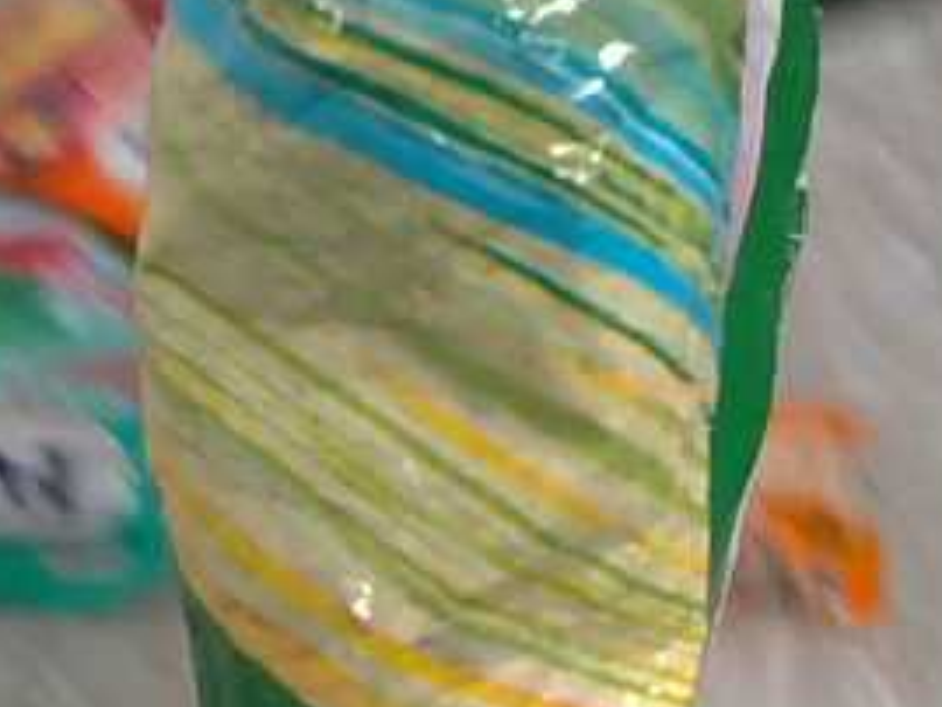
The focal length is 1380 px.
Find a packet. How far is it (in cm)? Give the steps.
Position in the image: (467, 208)
Edges: (141, 346), (723, 346)
Apparent span = 723 - 141 = 582 px
Real span ≈ 2.6 cm
Distance from the camera = focal length × real span / apparent span = 1380 × 2.6 / 582 = 6.2 cm
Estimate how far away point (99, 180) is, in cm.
45.2
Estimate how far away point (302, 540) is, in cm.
5.8
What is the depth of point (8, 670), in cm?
39.0
